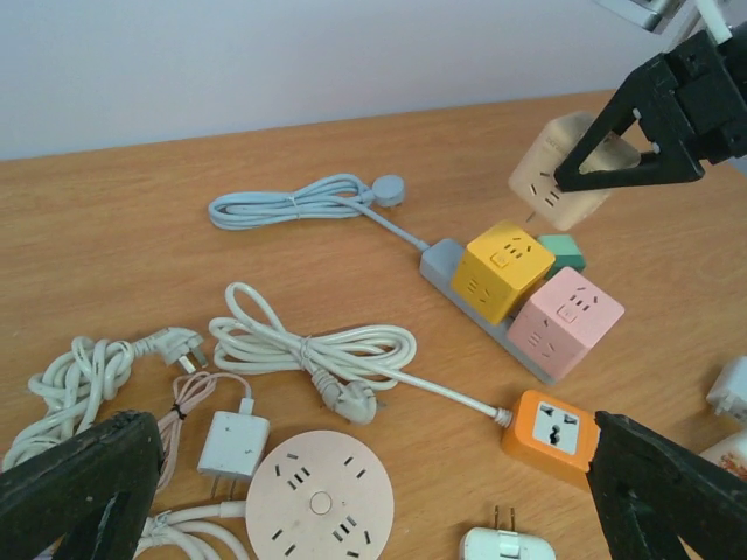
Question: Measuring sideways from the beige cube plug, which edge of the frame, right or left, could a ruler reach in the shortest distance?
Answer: right

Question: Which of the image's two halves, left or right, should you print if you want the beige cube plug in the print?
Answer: right

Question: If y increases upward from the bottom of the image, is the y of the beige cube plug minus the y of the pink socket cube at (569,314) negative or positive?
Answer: positive

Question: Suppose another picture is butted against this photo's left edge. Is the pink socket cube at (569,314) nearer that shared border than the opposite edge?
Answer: no

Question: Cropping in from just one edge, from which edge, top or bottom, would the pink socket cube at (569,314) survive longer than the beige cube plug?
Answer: top

